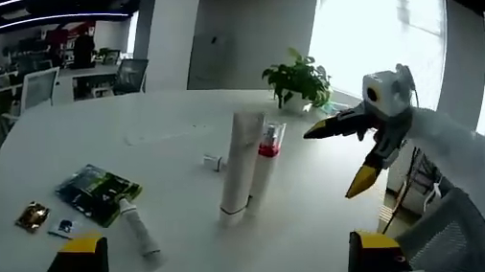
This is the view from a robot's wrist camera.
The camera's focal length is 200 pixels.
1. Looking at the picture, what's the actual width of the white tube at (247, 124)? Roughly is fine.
0.04 metres
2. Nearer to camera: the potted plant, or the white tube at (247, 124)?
the white tube
